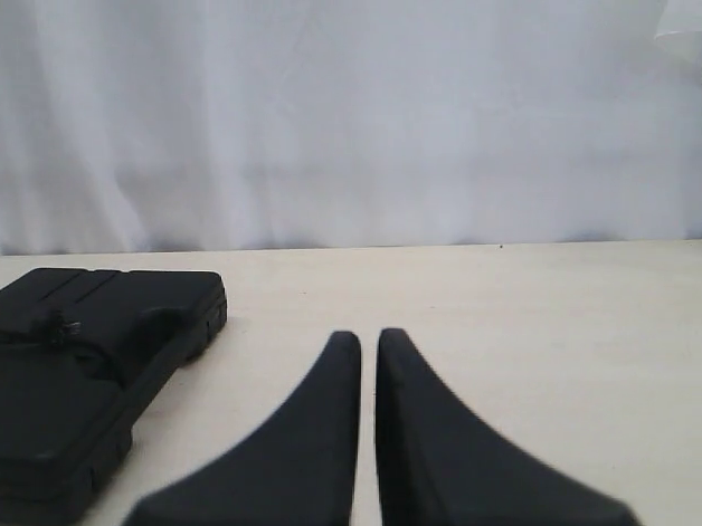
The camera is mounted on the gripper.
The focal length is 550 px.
> How much farther into the scene does the spot at x=541, y=248 lie than the spot at x=603, y=34?
A: 180 mm
B: 120 mm
B
> If I'm looking through this camera, how far away is the case at x=73, y=386?
A: 379 mm
B: 114 mm
C: 208 mm
A
> Distance from the spot at x=541, y=248 to the case at x=73, y=386?
A: 550 mm
B: 1687 mm
C: 314 mm
D: 963 mm
A
> nearer the camera? the spot at x=606, y=162 or the spot at x=312, y=322
A: the spot at x=312, y=322
B: the spot at x=606, y=162
A
> How much distance separates the camera from the spot at x=572, y=251?
A: 333 mm
B: 691 mm
B
> Please tell me the depth of the spot at x=529, y=188 as seen from the camera.
A: 1310 mm
B: 353 mm
C: 680 mm
D: 183 mm
C
